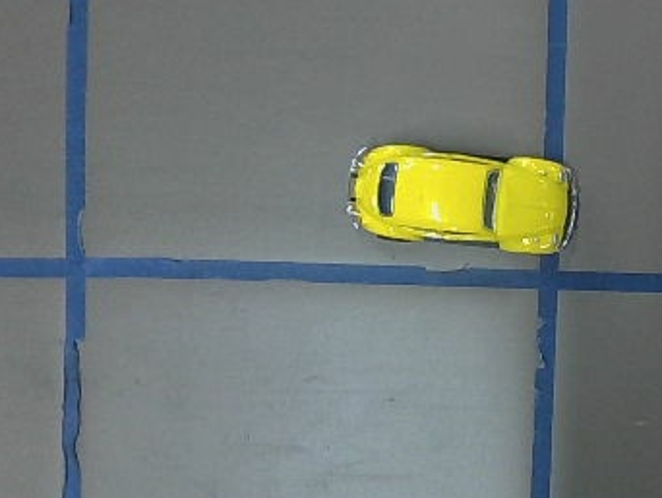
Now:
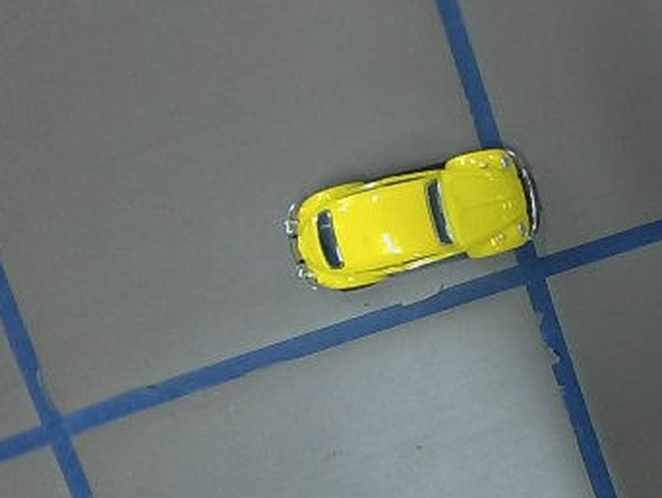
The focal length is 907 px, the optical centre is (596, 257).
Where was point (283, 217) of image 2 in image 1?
[351, 155]
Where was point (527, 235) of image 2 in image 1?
[556, 247]
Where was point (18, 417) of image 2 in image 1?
[46, 244]
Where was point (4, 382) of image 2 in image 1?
[47, 210]
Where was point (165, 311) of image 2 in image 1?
[214, 198]
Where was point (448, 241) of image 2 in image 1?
[489, 226]
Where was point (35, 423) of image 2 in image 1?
[60, 254]
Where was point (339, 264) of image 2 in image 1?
[388, 213]
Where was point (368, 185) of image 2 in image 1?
[436, 154]
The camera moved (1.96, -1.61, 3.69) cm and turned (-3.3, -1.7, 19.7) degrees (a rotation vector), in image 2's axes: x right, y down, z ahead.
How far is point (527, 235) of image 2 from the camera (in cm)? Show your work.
Same point in image 1: (556, 247)
Lens distortion: small
Without the rotation = (556, 247) rotated by (3.3, 1.7, -19.7) degrees = (572, 205)
Disparity in x = 572 - 527 = 45 px
Pixels from centre = 572 - 596 = -24 px
Depth = (focal length * move right - pixels from centre * move ahead) / disparity = (907 * 1.96 - (-24) * 3.69) / 45 = (1777.72 - (-88.56)) / 45 = 1866.28 / 45 = 41.5 cm
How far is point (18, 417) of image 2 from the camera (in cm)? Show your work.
Same point in image 1: (46, 244)
Lens distortion: small
Without the rotation = (46, 244) rotated by (3.3, 1.7, -19.7) degrees = (102, 371)
Disparity in x = 102 - 18 = 84 px
Pixels from centre = 102 - 596 = -494 px
Depth = (focal length * move right - pixels from centre * move ahead) / disparity = (907 * 1.96 - (-494) * 3.69) / 84 = (1777.72 - (-1822.86)) / 84 = 3600.58 / 84 = 42.9 cm
